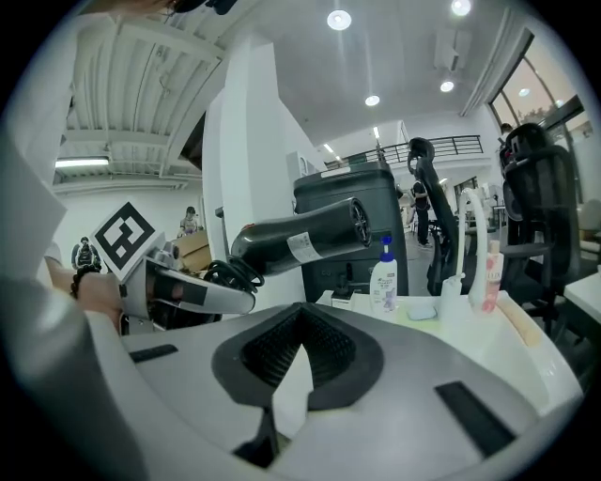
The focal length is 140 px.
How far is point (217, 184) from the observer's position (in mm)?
1236

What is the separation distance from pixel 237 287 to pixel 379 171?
65.9cm

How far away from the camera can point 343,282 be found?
0.46 m

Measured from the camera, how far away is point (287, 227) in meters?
0.13

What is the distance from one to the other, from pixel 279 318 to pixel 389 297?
418 millimetres

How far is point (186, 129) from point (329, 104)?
4341mm

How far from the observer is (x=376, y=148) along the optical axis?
16.915ft

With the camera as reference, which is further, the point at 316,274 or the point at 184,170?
the point at 184,170

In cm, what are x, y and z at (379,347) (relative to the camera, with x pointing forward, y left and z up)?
(5.1, -3.5, -5.1)

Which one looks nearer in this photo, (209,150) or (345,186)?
(345,186)

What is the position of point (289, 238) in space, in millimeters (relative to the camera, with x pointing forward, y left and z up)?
(127, 12, -2)

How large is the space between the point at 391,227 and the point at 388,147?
6.34m

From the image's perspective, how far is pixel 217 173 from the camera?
1236 millimetres

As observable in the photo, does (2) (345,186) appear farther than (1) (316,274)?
No

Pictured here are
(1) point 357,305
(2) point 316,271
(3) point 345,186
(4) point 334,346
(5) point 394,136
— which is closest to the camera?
(4) point 334,346

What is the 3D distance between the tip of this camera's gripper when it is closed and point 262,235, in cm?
7.9

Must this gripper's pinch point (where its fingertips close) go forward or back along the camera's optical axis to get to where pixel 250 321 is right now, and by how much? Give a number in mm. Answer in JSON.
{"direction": "back", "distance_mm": 31}

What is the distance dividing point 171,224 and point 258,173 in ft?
12.21

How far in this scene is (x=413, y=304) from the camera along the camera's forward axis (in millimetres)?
369

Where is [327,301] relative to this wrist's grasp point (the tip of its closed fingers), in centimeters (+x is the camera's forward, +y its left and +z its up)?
(41.8, -10.4, -20.1)

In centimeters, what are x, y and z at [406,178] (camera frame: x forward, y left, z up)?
(449.5, -393.6, 218.7)

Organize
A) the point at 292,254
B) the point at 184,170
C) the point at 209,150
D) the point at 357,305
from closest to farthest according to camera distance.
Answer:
the point at 292,254 < the point at 357,305 < the point at 209,150 < the point at 184,170

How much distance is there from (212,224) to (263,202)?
3.202 ft

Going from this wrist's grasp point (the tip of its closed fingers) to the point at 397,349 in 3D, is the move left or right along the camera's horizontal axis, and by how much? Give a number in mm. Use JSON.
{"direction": "right", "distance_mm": 50}

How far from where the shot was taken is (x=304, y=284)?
0.77 m

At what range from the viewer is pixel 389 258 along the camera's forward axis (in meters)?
0.36

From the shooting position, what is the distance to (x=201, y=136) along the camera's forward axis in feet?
5.60
